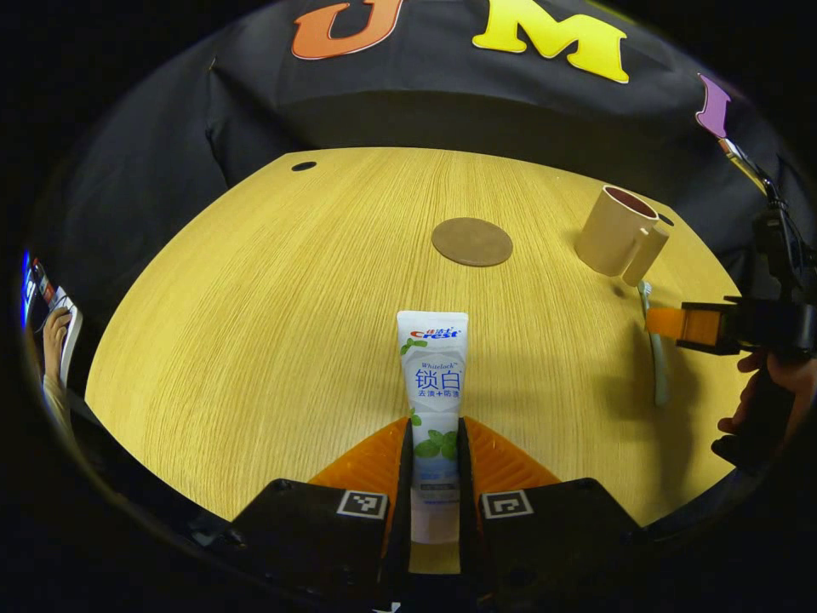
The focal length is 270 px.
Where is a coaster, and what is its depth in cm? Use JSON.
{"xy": [472, 242], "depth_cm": 26.9}
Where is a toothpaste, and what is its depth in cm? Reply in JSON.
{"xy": [432, 400], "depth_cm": 12.3}
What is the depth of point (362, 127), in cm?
43.3
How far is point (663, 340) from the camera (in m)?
0.204
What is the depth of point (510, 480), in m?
0.078
